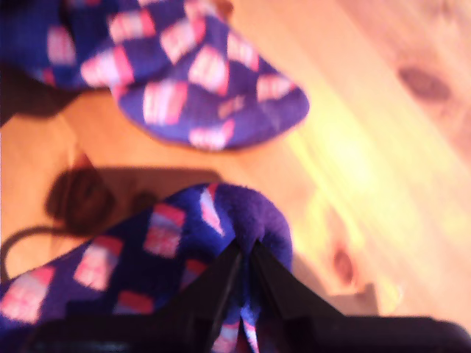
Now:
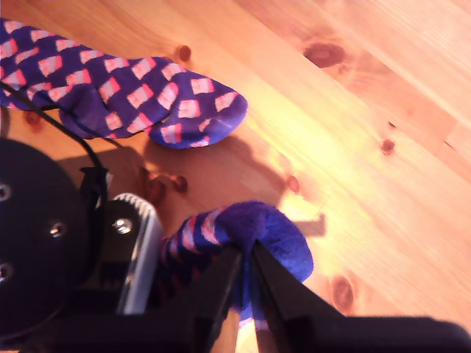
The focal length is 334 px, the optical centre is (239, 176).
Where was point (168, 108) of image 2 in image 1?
[174, 59]
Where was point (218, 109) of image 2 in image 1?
[260, 98]
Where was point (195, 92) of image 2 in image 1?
[230, 55]
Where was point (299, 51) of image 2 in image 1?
[389, 68]
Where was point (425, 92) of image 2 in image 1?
out of view
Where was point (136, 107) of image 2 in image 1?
[116, 41]
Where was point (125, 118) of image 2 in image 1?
[86, 50]
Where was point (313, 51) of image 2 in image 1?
[409, 75]
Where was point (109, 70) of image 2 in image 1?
out of view
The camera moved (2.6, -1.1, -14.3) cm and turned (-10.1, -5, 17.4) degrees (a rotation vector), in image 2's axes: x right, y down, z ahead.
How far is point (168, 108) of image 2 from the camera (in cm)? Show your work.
Match in image 1: (174, 59)
Lens distortion: small
Without the rotation = (174, 59) rotated by (10.1, 5, -17.4) degrees = (157, 14)
Parallax in y = 14 - 108 = -94 px
Pixels from centre = 14 - 176 = -162 px
Depth = (focal length * move down - pixels from centre * move ahead) / parallax = (334 * (-1.1) - (-162) * (-14.3)) / (-94) = (-367.4 - 2316.6) / (-94) = -2684 / (-94) = 28.6 cm
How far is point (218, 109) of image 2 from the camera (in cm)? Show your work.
Match in image 1: (260, 98)
Lens distortion: small
Without the rotation = (260, 98) rotated by (10.1, 5, -17.4) degrees = (256, 25)
Parallax in y = 25 - 109 = -84 px
Pixels from centre = 25 - 176 = -151 px
Depth = (focal length * move down - pixels from centre * move ahead) / parallax = (334 * (-1.1) - (-151) * (-14.3)) / (-84) = (-367.4 - 2159.3) / (-84) = -2526.7 / (-84) = 30.1 cm
